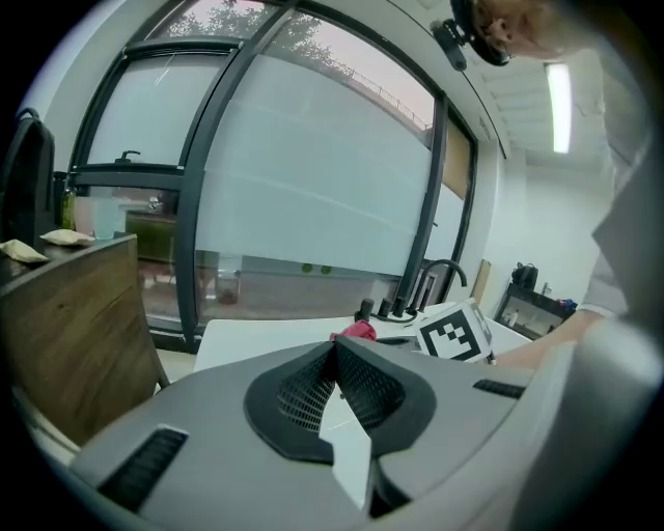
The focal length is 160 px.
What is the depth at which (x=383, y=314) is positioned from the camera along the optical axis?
0.53m

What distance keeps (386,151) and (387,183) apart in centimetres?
21.1

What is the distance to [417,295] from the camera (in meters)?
0.62

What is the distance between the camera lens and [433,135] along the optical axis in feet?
3.33

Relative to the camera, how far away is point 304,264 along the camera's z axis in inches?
34.38

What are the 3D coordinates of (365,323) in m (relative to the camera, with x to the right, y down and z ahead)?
(0.047, 0.084, 0.219)

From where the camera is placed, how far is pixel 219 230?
62.3 cm

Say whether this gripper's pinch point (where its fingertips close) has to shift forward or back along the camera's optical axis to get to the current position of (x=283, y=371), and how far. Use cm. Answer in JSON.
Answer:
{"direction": "back", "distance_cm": 4.4}

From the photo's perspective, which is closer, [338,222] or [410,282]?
[338,222]

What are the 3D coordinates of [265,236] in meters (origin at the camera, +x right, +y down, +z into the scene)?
(-0.335, -0.140, 0.724)

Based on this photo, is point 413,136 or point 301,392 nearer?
point 301,392

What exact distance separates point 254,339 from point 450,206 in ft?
6.14

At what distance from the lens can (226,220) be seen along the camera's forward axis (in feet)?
2.05

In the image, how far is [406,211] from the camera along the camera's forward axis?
1070 mm

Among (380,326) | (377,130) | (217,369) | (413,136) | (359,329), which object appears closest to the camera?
(217,369)

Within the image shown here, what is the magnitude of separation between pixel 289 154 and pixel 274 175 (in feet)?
0.45

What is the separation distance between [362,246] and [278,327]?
0.75 meters

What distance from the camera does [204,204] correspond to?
56.2 centimetres

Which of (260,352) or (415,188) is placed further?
(415,188)

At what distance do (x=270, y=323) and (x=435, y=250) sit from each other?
154.0 centimetres

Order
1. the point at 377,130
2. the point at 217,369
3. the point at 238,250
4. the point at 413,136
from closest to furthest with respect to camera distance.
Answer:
the point at 217,369
the point at 238,250
the point at 377,130
the point at 413,136

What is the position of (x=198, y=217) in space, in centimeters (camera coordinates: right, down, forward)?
(-61.2, -21.9, 56.5)

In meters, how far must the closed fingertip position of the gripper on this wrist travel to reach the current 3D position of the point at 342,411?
0.30

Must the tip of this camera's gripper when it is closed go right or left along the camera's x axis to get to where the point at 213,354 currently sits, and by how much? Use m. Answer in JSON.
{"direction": "left", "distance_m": 0.264}

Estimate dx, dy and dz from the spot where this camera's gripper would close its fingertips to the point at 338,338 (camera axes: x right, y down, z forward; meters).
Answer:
(-0.004, -0.003, -0.009)

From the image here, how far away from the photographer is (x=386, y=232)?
104.1 centimetres

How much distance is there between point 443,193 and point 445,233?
0.41 meters
